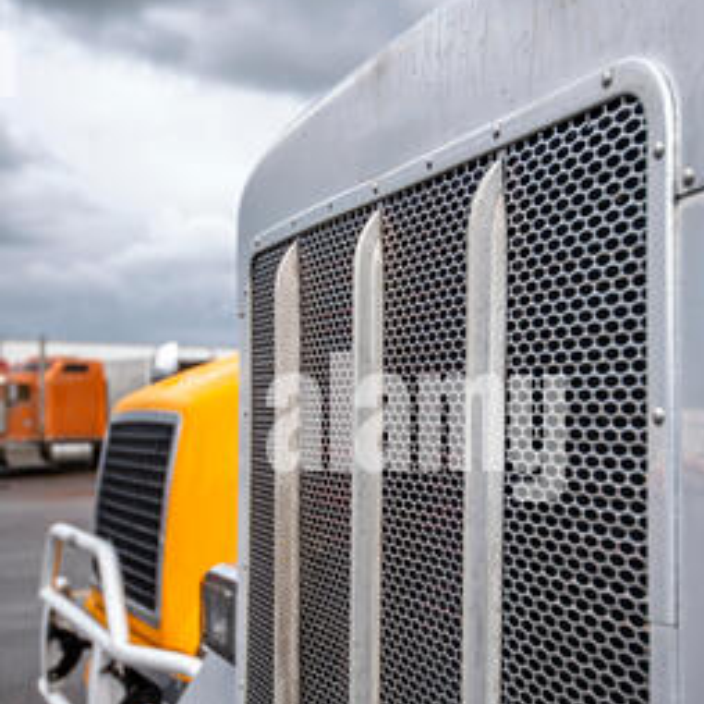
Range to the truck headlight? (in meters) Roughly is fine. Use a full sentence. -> The truck headlight is at a depth of 3.0 m.
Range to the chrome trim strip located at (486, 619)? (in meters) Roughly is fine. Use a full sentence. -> The chrome trim strip located at (486, 619) is at a depth of 2.0 m.
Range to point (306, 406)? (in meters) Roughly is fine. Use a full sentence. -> Point (306, 406) is at a depth of 2.4 m.
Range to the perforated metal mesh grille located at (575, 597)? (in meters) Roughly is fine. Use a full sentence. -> The perforated metal mesh grille located at (575, 597) is at a depth of 1.9 m.
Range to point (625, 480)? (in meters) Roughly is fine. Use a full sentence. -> Point (625, 480) is at a depth of 1.8 m.
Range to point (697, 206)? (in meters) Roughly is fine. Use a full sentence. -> Point (697, 206) is at a depth of 1.7 m.
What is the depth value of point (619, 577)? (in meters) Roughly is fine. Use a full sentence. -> Point (619, 577) appears at a camera distance of 1.8 m.
